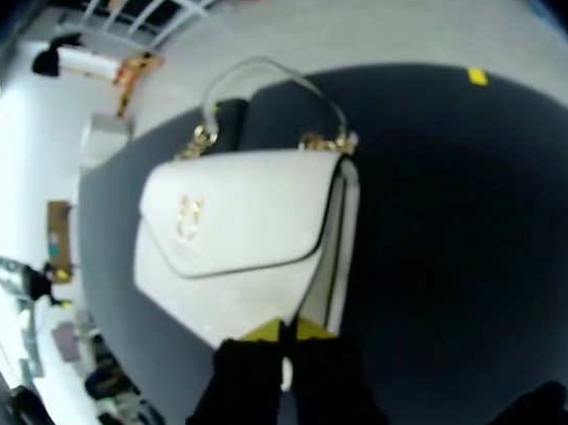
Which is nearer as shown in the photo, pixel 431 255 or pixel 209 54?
pixel 431 255

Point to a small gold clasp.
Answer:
(188, 217)

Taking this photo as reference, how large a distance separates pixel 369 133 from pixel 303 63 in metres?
1.137

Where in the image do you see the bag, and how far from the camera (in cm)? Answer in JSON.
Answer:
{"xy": [236, 236], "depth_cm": 12.6}

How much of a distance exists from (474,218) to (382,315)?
9.3cm

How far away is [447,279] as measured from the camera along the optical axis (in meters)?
0.111

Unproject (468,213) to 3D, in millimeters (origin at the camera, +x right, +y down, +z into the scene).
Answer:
(120, -3, 107)

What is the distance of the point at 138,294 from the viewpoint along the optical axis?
12.22 inches

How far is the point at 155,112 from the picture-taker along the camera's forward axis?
6.276 ft

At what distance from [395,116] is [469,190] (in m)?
0.073

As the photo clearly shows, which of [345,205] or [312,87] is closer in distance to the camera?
[345,205]

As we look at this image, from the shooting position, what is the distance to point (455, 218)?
0.365ft

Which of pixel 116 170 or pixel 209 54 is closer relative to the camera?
pixel 116 170

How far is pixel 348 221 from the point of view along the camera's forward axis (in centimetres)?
12.6

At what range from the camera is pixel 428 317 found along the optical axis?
4.47 inches

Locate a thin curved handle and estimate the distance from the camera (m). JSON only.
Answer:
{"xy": [301, 81], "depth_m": 0.174}

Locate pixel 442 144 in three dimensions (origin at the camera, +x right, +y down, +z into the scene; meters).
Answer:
(0.107, -0.050, 0.117)

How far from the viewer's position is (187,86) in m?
1.658

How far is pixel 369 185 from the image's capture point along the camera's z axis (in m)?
0.143

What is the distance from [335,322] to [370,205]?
8.2 centimetres
